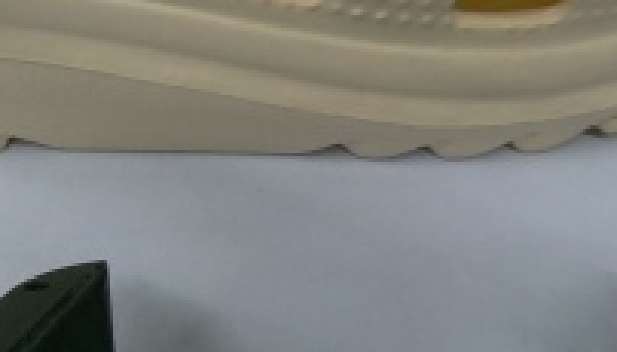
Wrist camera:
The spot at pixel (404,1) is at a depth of 9.2 centimeters.
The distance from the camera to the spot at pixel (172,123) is 11.1 centimeters.
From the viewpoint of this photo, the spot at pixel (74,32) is 9.3 centimeters away.
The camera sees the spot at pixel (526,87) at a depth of 10.6 centimeters.
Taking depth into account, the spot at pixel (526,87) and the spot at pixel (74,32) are 6.7 centimeters apart.
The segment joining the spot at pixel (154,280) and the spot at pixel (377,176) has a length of 4.4 centimeters.
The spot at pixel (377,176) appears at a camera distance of 12.2 centimeters.
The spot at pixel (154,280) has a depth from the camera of 11.1 centimeters.
